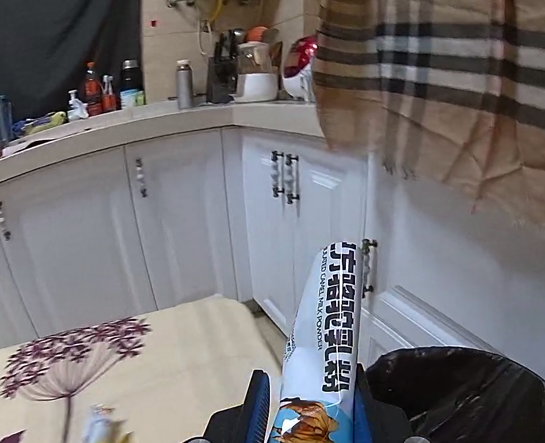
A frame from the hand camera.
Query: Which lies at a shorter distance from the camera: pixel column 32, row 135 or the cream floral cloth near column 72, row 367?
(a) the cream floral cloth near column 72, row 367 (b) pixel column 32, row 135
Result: a
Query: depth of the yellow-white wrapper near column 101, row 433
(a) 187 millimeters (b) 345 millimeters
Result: a
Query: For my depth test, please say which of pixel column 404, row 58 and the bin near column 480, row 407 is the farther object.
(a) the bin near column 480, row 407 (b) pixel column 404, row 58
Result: b
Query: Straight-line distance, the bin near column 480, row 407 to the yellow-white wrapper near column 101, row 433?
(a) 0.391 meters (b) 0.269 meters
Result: a
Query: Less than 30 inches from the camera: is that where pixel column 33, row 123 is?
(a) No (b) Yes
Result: a
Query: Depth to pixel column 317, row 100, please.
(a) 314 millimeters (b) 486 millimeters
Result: b
